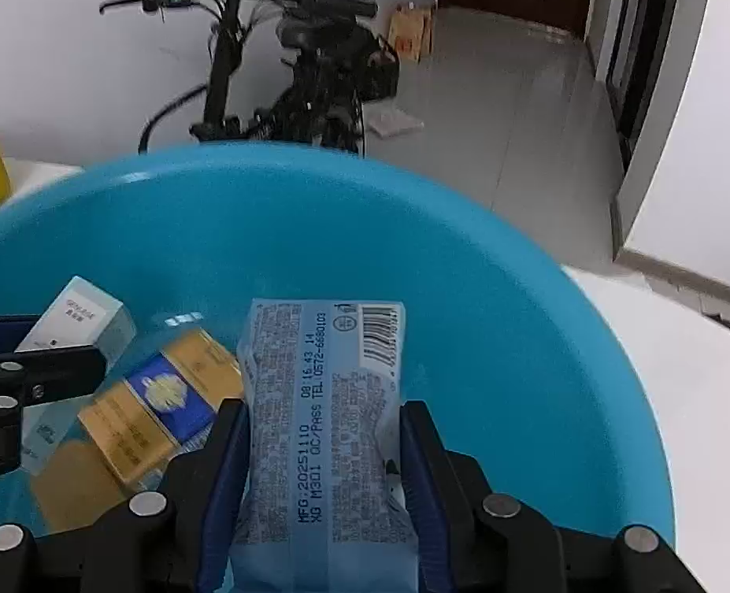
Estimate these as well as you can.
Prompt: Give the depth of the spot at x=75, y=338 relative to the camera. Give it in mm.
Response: 166 millimetres

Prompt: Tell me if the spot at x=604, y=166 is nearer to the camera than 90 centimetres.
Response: No

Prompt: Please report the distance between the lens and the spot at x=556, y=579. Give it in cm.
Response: 5.9 centimetres

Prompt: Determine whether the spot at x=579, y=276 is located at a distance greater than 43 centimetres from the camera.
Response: No

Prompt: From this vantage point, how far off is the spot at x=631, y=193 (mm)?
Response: 1397 millimetres

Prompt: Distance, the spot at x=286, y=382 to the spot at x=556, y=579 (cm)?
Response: 7.5 centimetres

